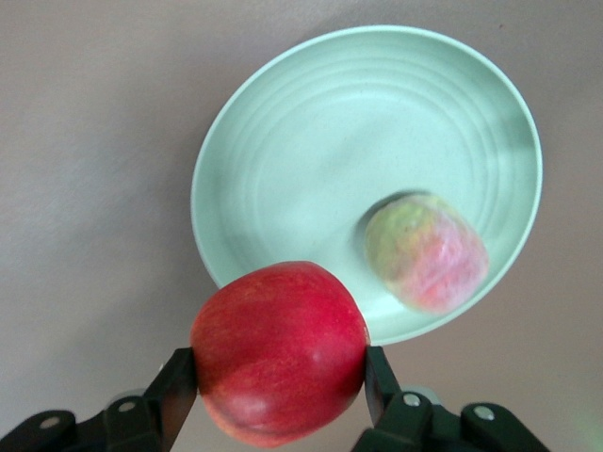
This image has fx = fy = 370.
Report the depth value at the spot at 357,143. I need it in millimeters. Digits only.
243
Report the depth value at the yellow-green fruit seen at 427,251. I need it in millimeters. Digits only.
222
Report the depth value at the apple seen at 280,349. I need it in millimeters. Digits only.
132
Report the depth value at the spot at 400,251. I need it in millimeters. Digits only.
230
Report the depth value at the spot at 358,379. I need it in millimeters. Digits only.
146
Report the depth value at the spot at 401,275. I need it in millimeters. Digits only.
232
